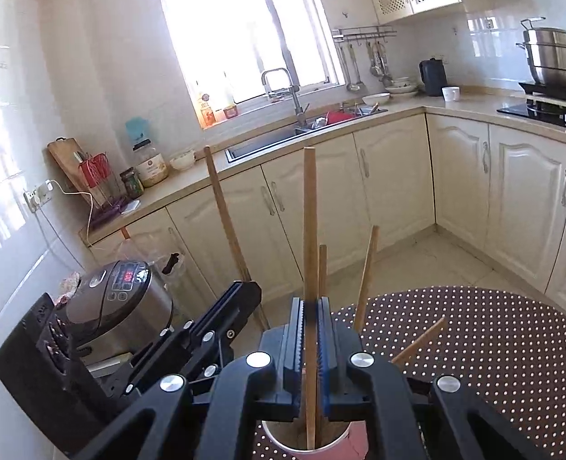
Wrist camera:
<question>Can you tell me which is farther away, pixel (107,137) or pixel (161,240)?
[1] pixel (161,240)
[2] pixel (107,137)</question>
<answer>[2] pixel (107,137)</answer>
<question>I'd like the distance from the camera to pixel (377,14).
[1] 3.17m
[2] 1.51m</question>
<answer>[2] 1.51m</answer>
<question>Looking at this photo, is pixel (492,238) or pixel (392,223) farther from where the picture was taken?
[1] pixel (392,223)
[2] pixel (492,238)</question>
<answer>[1] pixel (392,223)</answer>
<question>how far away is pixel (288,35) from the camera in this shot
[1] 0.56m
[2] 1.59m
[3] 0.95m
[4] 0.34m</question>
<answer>[2] 1.59m</answer>
